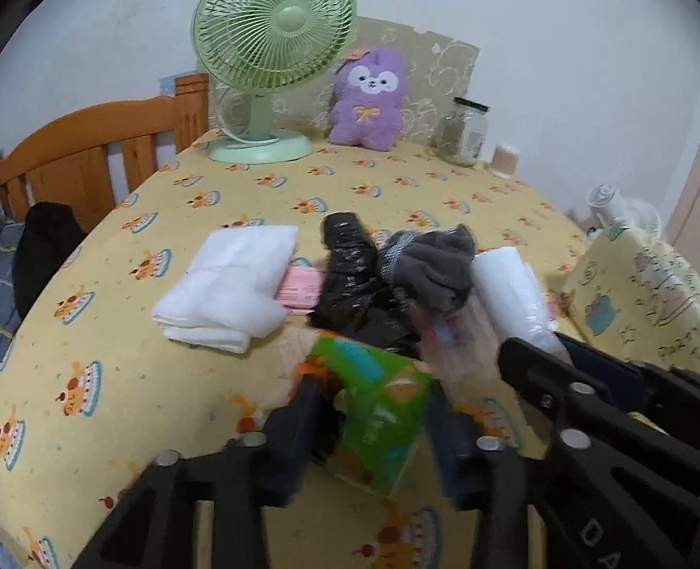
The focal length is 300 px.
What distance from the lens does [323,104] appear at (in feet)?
1.810

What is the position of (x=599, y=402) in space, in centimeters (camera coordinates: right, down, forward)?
(6.8, 3.1, 5.7)

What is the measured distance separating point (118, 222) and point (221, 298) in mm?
224

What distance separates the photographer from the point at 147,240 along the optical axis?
0.223m

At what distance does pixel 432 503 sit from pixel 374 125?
538 mm

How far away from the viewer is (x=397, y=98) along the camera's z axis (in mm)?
476

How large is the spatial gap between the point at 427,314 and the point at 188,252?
0.611 ft

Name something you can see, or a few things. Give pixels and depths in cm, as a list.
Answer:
- white folded cloth (234, 283): 14.3 cm
- black plastic bag (351, 278): 16.4 cm
- pink pack (300, 285): 19.0 cm
- green tissue pack (383, 405): 10.2 cm

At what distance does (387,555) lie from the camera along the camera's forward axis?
0.083m

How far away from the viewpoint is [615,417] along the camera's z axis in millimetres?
49

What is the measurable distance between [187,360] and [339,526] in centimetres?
11.4

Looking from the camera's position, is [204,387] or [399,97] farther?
[399,97]

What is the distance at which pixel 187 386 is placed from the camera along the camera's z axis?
0.132 meters

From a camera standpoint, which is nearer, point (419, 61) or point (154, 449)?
point (154, 449)

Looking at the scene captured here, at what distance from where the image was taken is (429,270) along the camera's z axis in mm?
152

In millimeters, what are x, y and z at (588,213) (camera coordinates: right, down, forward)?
(761, -248, 729)

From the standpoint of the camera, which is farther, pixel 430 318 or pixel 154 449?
pixel 430 318

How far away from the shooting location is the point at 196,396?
12.9 centimetres
